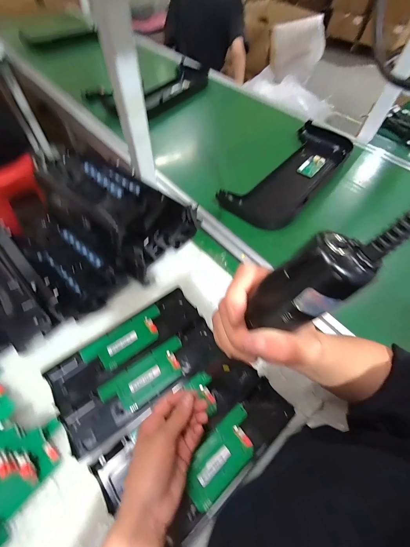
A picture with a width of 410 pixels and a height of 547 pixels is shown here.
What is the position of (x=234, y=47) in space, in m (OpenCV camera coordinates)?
(0.159, -1.230, 1.290)

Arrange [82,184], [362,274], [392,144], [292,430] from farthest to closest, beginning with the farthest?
[392,144] → [82,184] → [292,430] → [362,274]

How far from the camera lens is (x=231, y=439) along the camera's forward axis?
1.071 feet

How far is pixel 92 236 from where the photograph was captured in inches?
16.70

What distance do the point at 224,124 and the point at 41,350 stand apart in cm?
120.2

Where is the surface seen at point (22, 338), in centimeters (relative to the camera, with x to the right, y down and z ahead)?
(-29.1, 10.3, 37.8)

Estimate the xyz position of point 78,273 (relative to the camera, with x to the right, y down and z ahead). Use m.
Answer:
(-0.239, 0.000, 0.446)

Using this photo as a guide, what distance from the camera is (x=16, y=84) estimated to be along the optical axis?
4.162ft

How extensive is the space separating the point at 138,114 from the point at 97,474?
576 mm

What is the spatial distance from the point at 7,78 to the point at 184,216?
1.574 m

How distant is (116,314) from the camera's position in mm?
419

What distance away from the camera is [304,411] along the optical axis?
1.151ft

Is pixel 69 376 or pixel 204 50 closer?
pixel 69 376

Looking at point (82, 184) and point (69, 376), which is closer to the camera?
point (69, 376)

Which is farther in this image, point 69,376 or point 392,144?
point 392,144

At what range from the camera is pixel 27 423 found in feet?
1.098

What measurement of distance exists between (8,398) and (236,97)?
1.270 metres

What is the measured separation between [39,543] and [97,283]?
0.334m

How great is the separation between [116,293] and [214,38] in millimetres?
1702

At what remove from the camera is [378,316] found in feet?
3.089

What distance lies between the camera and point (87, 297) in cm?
42.3

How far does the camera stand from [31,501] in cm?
29.0

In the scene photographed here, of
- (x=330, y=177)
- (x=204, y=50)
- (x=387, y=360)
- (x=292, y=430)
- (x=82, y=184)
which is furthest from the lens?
(x=204, y=50)
